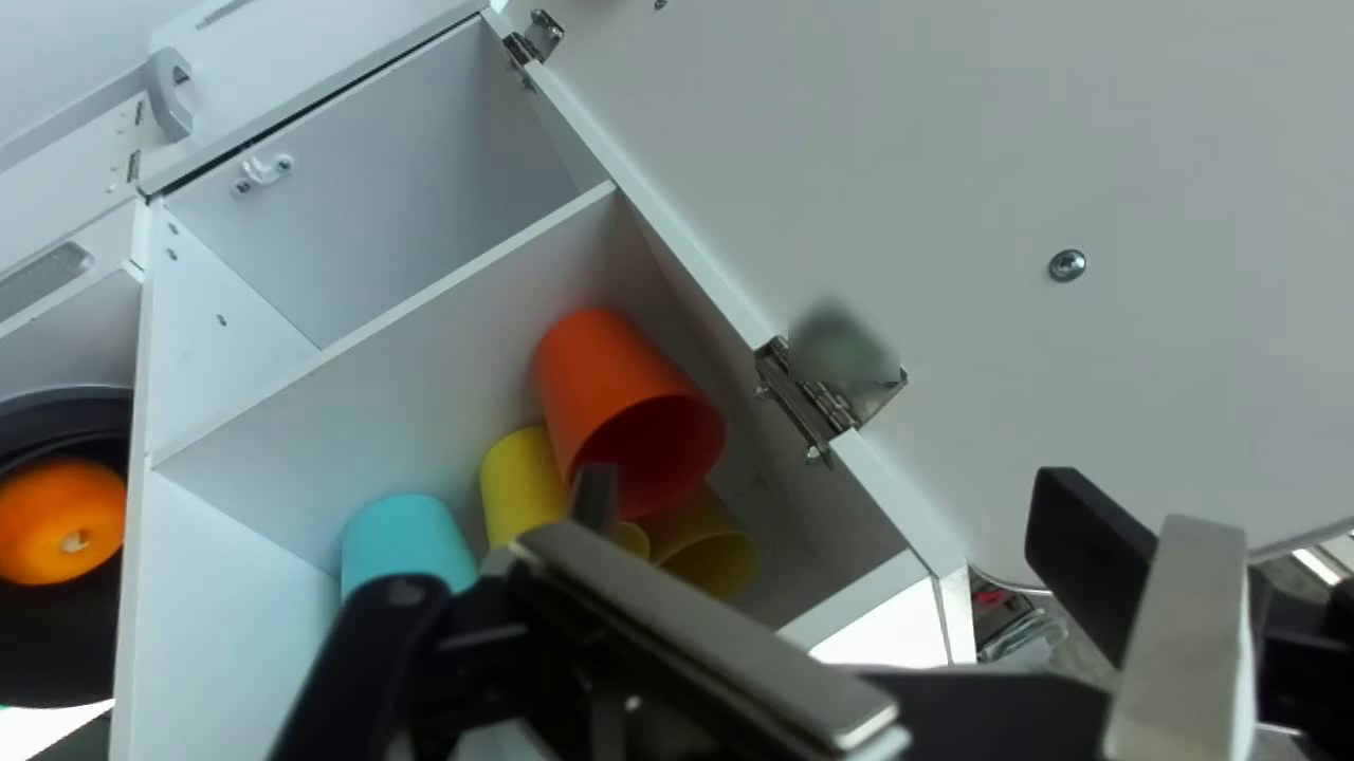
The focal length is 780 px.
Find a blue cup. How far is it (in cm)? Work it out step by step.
Position in the image: (408, 539)
Edge pixels: (341, 549), (463, 540)
Apparent size = √((463 - 341)² + (549 - 540)²) = 122 px
Physical size ≈ 5.9 cm
Depth = focal length · physical size / apparent size = 780 · 5.9 / 122 = 37.7 cm
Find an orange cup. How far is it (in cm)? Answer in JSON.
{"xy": [618, 390], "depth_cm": 33.3}
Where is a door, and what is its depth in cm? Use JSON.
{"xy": [1059, 137], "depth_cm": 23.0}
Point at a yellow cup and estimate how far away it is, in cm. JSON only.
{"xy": [519, 486], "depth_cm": 38.2}
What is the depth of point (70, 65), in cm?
69.8
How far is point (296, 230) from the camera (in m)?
0.54
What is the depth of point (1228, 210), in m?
0.20
